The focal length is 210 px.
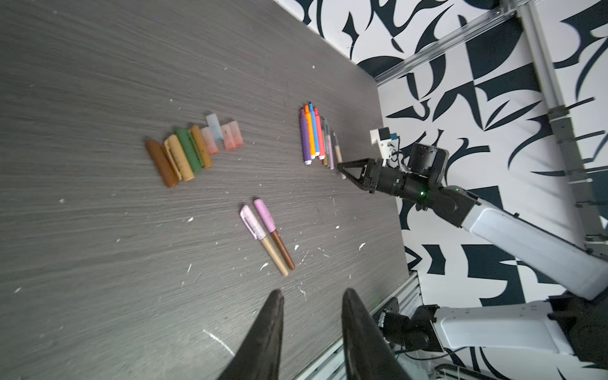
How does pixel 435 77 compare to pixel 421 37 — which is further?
pixel 435 77

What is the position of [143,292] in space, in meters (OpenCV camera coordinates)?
(-0.189, 0.116, 0.238)

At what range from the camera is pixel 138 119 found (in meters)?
0.26

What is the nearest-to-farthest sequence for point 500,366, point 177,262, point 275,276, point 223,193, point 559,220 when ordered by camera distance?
point 177,262, point 223,193, point 275,276, point 559,220, point 500,366

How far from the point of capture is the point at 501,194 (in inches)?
25.35

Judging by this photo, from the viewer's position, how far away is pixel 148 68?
0.28 meters

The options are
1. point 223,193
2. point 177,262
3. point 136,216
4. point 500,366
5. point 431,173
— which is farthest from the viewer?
point 500,366

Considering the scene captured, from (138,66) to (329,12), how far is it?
50.9 centimetres

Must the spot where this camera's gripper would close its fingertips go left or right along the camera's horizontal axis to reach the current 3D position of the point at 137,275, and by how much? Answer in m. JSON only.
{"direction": "left", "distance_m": 0.194}

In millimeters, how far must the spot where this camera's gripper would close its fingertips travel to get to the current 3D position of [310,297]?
355

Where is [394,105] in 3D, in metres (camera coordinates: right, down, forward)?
(0.337, -0.291, 0.874)

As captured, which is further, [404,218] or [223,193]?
[404,218]

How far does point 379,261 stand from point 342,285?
0.621 ft

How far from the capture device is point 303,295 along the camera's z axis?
15.73 inches

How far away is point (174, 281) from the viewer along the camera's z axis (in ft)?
0.86

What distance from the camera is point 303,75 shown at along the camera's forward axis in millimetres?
521

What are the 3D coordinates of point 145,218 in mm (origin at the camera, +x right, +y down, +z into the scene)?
(-197, 41, 250)

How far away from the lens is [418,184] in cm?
46.1

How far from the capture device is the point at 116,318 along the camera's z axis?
0.22m

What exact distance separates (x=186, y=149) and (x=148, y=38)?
0.15 m

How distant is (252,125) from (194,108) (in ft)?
0.32

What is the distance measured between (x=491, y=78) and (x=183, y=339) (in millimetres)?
957

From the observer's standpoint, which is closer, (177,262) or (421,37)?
(177,262)

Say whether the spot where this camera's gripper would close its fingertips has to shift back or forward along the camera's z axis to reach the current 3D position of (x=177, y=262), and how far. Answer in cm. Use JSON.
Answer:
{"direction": "forward", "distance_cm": 17.2}

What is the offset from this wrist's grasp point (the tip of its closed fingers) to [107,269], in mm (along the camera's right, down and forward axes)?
(-213, 35, 127)

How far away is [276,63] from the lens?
458 millimetres

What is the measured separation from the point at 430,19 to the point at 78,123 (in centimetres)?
85.8
